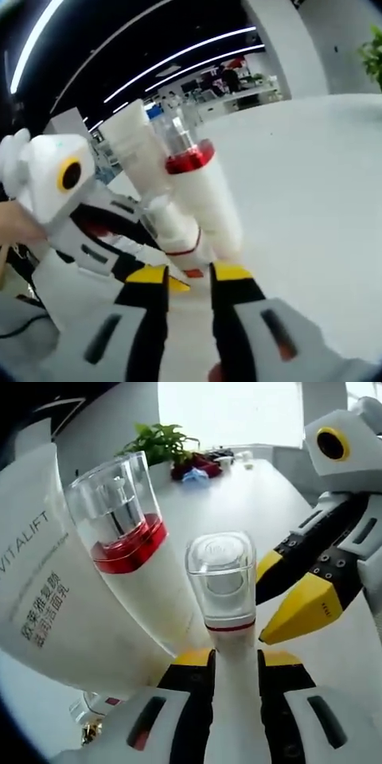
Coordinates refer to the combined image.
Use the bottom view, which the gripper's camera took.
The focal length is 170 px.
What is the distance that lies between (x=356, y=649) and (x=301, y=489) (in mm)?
1364

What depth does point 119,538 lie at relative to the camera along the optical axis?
0.235 feet

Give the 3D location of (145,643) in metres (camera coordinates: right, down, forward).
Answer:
(-0.026, 0.036, 0.082)

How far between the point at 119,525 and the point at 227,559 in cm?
5.0

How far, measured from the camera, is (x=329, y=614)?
0.209 ft

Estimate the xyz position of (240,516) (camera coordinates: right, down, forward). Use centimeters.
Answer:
(10.4, -12.5, 34.7)

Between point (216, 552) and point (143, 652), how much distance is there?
0.062 meters

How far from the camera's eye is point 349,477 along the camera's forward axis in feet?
0.206

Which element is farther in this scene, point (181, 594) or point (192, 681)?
point (181, 594)

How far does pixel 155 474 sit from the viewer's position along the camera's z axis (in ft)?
2.230

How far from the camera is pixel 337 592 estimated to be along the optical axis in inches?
2.33

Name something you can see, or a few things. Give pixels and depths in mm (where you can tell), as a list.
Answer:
- potted plant (158,442): 600 mm
- slim clear-capped bottle (223,597)

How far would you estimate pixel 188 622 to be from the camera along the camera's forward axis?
0.391 ft

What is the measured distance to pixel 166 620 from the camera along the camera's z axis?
99mm

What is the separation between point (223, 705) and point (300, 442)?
2.289 m

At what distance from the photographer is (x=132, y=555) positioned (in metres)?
0.073

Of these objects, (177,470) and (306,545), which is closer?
(306,545)

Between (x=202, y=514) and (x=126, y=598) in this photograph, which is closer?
(x=126, y=598)
